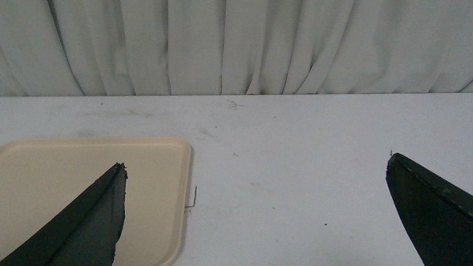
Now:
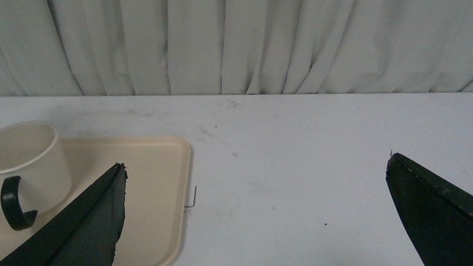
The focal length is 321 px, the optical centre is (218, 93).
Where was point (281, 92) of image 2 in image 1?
[281, 93]
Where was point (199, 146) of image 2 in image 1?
[199, 146]
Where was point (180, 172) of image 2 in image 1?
[181, 172]
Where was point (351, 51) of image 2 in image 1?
[351, 52]
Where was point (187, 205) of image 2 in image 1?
[187, 205]
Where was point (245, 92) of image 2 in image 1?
[245, 92]
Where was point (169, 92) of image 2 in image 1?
[169, 92]
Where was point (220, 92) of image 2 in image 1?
[221, 92]
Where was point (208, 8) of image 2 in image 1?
[209, 8]
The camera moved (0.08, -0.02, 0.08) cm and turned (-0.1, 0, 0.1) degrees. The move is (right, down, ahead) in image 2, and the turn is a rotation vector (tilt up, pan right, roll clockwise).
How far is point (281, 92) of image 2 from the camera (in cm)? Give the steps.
Match in image 1: (281, 93)
Lens distortion: small
Corrected for the turn = (281, 93) rotated by (0.1, 0, -0.1) degrees = (281, 92)
Parallax in x = 281 - 281 = 0 px, too small to triangulate
Depth ≈ 63.8 cm
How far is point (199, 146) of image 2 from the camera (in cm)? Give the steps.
Match in image 1: (199, 146)
Lens distortion: small
Corrected for the turn = (199, 146) rotated by (0.1, 0, -0.1) degrees = (199, 145)
Parallax in y = 145 - 146 = -1 px, too small to triangulate
Depth ≈ 50.8 cm
